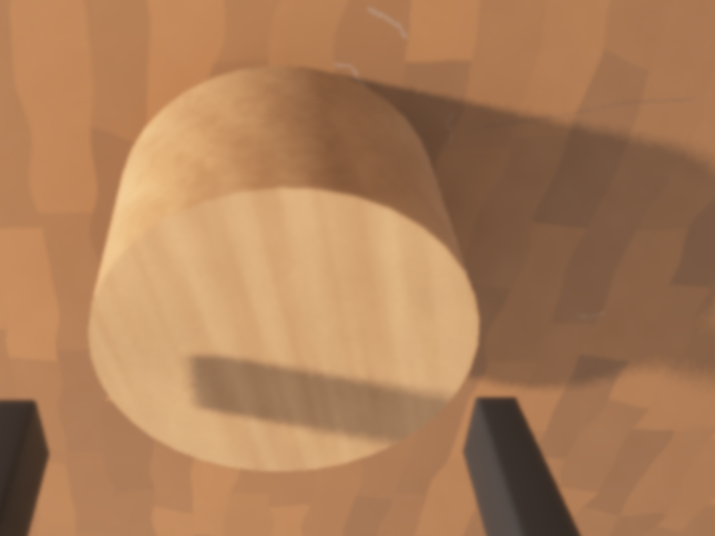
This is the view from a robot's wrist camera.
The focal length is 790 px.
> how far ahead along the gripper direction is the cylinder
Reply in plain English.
Around 1.6 cm forward.
